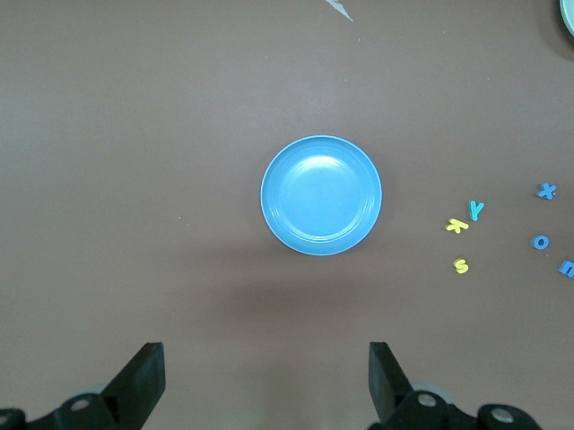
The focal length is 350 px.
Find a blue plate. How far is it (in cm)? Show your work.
Pixel: (321, 190)
Edge pixels: (261, 195), (381, 195)
Size in the image = 381 - 261 = 120 px
Real size ~ 19.6 cm
Distance from the camera = focal length * real size / size in the image = 350 * 19.6 / 120 = 57.2 cm
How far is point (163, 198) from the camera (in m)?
0.595
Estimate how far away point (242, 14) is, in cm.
54.9
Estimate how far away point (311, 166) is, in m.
0.578
